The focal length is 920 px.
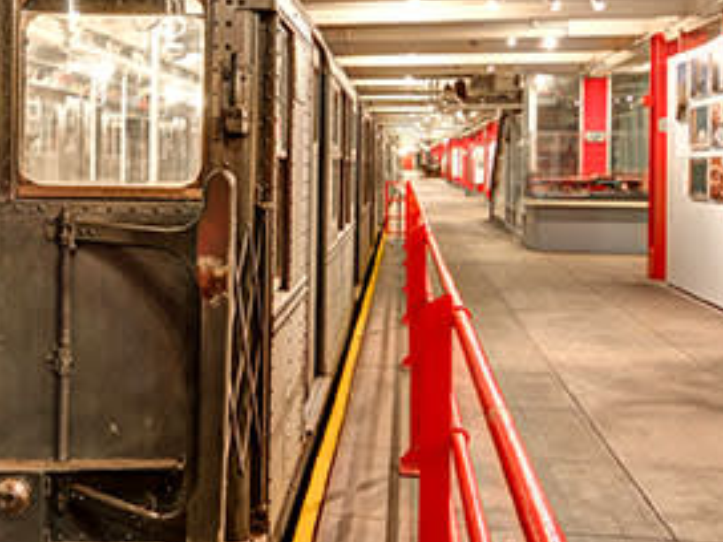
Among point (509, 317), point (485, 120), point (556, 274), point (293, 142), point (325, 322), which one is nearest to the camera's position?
point (293, 142)

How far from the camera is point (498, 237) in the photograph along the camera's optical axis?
76.6ft

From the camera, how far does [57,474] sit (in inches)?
128

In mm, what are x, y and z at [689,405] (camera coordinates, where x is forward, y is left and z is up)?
(7940, -2485, -1028)

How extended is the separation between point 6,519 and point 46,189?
1.20 meters

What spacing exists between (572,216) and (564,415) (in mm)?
12572

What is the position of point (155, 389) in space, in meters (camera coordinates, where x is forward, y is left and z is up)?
(3.37, 0.76, -0.44)

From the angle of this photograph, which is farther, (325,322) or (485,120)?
(485,120)

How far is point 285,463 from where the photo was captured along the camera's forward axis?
14.9 ft

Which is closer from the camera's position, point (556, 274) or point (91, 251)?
point (91, 251)

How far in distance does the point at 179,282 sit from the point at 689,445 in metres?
4.67

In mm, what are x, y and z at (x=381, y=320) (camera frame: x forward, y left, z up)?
(11657, -202, -594)

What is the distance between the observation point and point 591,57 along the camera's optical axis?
19.4 m

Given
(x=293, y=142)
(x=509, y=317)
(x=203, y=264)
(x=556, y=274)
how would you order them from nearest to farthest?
(x=203, y=264) → (x=293, y=142) → (x=509, y=317) → (x=556, y=274)

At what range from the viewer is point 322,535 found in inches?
192

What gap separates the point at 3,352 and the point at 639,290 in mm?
12243

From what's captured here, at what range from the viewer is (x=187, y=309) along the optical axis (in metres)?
3.34

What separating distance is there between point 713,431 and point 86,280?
210 inches

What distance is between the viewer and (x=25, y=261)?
3.27m

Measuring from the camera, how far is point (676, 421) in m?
7.48

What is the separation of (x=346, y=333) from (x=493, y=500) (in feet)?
14.7

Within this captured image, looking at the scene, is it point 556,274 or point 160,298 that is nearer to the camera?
point 160,298

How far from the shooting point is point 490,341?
1024 cm
